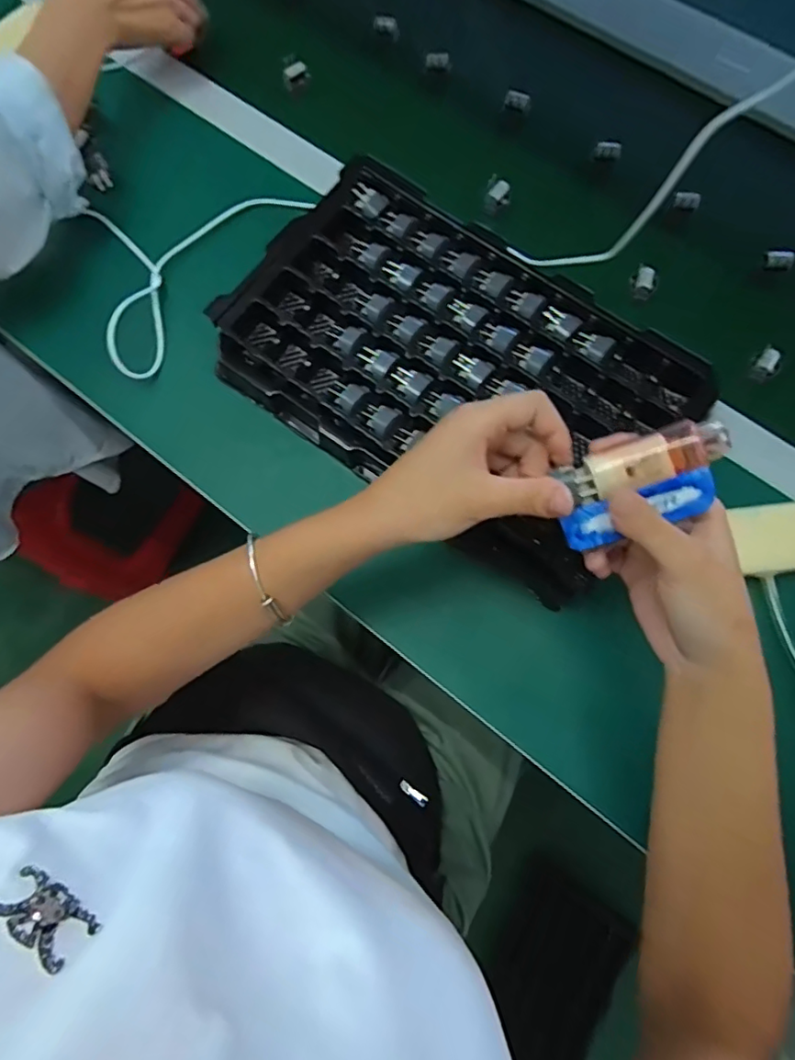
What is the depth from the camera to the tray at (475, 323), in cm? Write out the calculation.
Opposite edges: (205, 312), (586, 573)
Actual size across the line of sight ≈ 37.5 cm
Size in pixels = √((586 - 205)² + (573 - 312)²) = 462 px
Focal length ≈ 560 px
Distance from the camera = focal length × actual size / size in pixels = 560 × 37.5 / 462 = 45.5 cm
